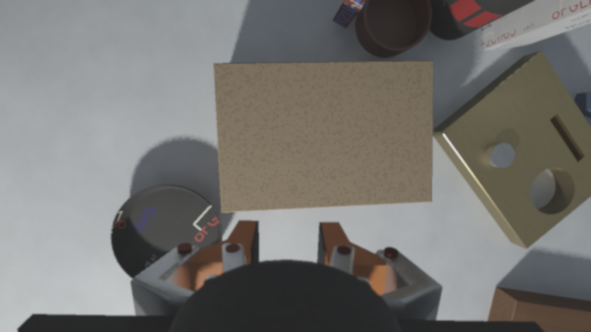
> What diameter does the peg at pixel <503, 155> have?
0.9 inches
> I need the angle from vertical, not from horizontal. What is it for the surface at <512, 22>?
0°
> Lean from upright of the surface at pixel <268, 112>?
90°
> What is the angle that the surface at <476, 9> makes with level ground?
90°
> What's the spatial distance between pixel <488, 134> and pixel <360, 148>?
5.8 inches
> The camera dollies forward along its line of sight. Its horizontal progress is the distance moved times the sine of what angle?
7°
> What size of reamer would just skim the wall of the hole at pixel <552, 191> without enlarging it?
1.9 inches
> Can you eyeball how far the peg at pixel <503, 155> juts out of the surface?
0.3 inches
